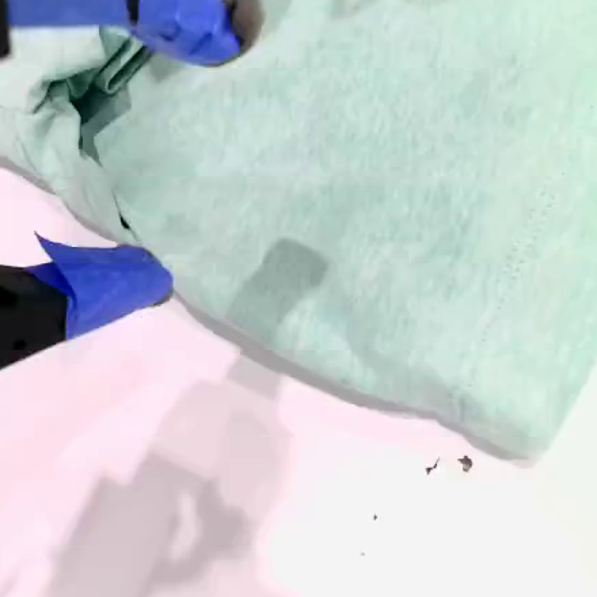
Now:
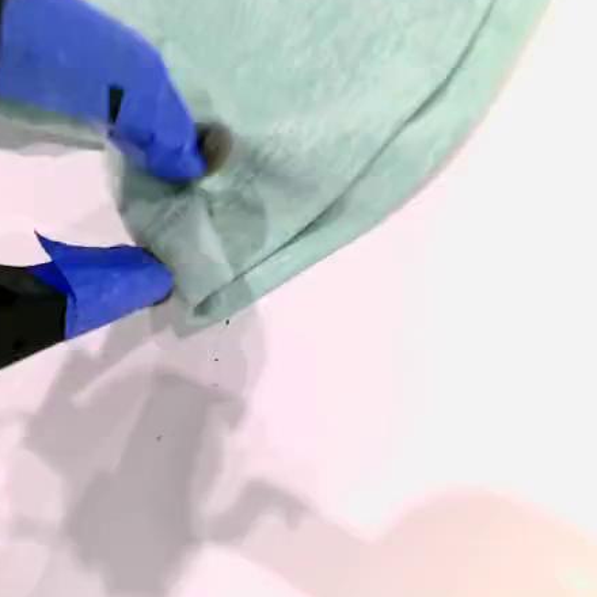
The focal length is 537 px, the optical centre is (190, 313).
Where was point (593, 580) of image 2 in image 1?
out of view
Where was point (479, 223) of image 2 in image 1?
out of view
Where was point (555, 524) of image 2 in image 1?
out of view
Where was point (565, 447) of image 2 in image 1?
out of view
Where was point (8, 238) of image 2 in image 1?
[129, 374]
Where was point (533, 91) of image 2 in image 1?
out of view
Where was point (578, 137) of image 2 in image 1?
out of view
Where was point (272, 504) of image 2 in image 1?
out of view
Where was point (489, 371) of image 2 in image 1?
out of view
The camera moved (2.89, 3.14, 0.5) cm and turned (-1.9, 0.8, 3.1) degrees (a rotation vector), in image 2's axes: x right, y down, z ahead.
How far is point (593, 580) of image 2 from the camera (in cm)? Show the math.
Same point in image 1: out of view, so can't triangulate
Depth ~ 6.5 cm
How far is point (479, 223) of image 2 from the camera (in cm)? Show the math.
Same point in image 1: out of view, so can't triangulate
Depth ~ 7.7 cm
